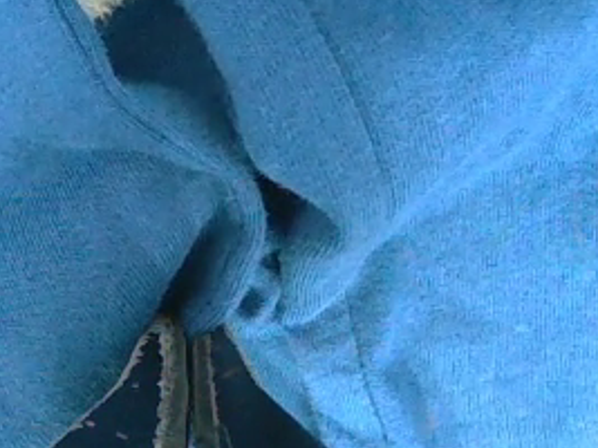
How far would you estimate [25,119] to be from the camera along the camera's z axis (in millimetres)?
122

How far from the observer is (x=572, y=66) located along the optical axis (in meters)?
0.134

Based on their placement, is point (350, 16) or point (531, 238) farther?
point (531, 238)

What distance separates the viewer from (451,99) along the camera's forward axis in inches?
5.15

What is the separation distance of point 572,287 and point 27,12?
4.14 inches

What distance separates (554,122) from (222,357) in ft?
0.216

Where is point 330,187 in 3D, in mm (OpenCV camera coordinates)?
(4, -6, 136)

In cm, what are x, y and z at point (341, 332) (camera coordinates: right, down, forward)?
(0.7, 2.0, 16.4)

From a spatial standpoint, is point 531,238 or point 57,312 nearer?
point 57,312

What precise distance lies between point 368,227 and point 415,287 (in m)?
0.024

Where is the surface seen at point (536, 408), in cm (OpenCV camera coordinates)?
(4.8, 3.8, 18.4)

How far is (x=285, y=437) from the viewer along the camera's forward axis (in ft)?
0.303

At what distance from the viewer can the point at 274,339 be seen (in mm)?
161

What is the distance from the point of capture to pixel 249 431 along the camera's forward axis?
0.094 metres

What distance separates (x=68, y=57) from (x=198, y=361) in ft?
0.150

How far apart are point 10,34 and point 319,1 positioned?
4.3 centimetres

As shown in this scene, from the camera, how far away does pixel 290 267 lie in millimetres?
149

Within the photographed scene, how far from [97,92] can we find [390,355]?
0.079 meters

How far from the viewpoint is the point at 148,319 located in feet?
0.456

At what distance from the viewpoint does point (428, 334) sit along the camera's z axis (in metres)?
0.168
